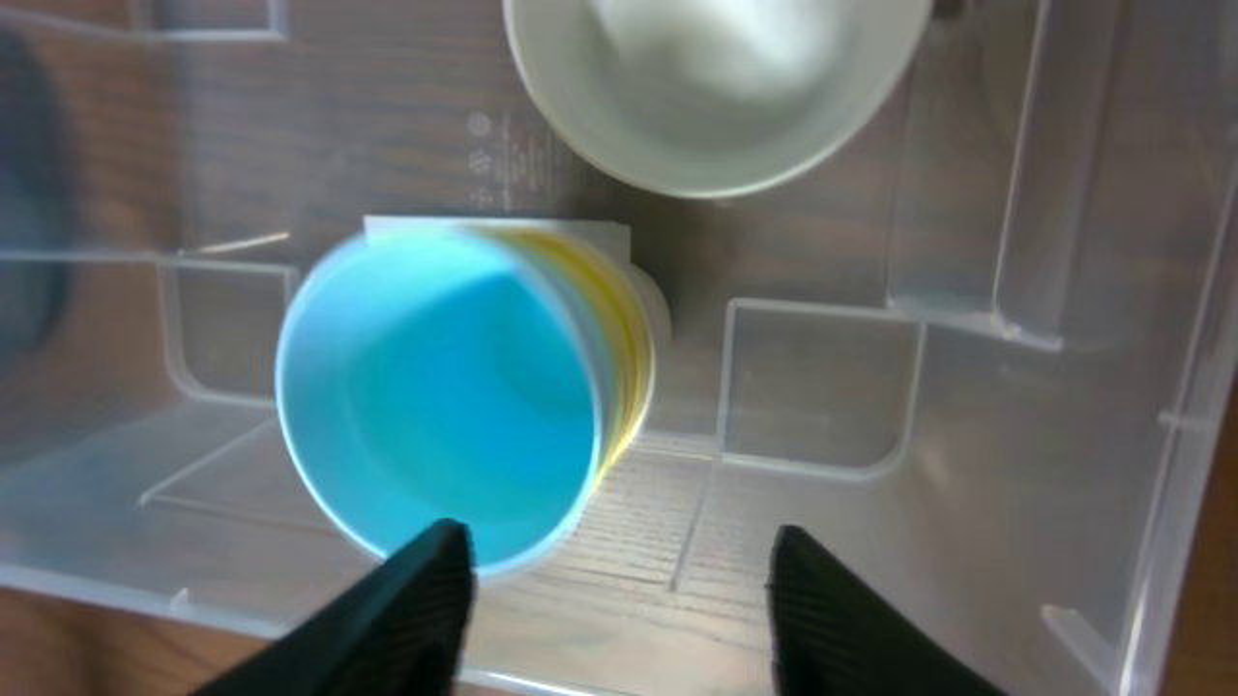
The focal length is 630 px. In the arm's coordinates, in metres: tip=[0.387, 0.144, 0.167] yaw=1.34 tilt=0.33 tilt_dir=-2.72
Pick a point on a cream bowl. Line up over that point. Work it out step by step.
Cream bowl: pixel (716, 87)
Going straight down, the gripper lands at: (700, 359)
Error right in the picture ≈ 0.004 m
Error up in the picture ≈ 0.106 m
Picture right, in the arm's axes = (cos(yaw), sin(yaw)) = (cos(1.34), sin(1.34)) = (0.229, 0.973)
Picture up, in the arm's axes = (-sin(yaw), cos(yaw)) = (-0.973, 0.229)
Move = error right · picture right + error up · picture up = 0.004 · (0.229, 0.973) + 0.106 · (-0.973, 0.229) = (-0.102, 0.028) m
Goal = tip + move = (0.387, 0.144) + (-0.102, 0.028) = (0.285, 0.172) m
Distance to move = √((-0.102)² + 0.028²) = 0.106 m
Lined up to begin with (within 0.02 m)? 0.106 ≥ 0.02, so no
